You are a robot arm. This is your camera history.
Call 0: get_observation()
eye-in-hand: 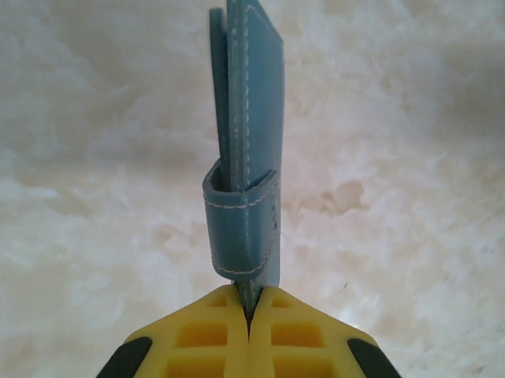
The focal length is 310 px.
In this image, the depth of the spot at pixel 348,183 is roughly 10.2 inches.
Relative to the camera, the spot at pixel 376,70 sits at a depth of 10.7 inches.
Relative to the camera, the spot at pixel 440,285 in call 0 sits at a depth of 10.9 inches.
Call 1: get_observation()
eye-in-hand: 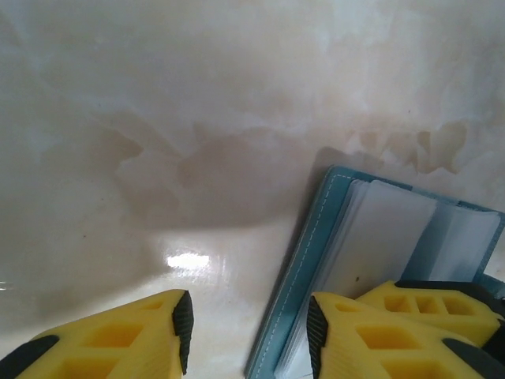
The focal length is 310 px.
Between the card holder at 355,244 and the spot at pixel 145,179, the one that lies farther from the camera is the card holder at 355,244.
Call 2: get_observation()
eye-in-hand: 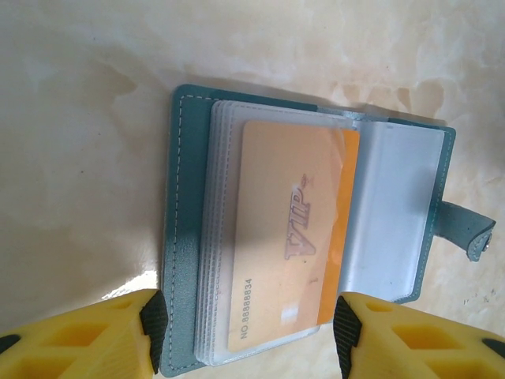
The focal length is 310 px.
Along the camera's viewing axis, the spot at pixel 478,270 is 9.6 inches out.
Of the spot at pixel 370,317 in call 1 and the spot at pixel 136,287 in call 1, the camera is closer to the spot at pixel 370,317 in call 1.
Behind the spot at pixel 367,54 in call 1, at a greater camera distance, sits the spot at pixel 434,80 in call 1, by 0.8 inches.
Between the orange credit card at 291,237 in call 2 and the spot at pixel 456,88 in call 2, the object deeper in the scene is the spot at pixel 456,88 in call 2.
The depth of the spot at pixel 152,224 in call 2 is 4.1 inches.
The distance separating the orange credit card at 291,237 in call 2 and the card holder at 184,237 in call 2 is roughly 1.6 inches.
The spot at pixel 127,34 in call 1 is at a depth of 3.1 inches.
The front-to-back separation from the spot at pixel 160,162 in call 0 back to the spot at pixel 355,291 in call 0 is 1.3 inches.
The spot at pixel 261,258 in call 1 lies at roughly 4.8 inches from the camera.
